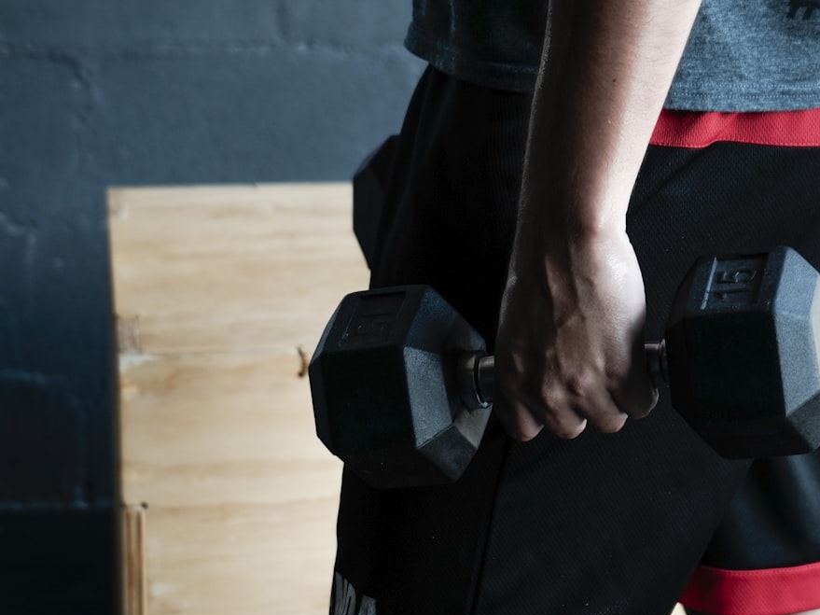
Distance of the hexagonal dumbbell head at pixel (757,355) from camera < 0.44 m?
no

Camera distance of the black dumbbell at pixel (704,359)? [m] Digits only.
0.930

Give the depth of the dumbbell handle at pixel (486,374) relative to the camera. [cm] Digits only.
98.7

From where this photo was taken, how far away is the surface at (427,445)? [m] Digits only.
0.961

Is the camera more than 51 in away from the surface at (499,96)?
no

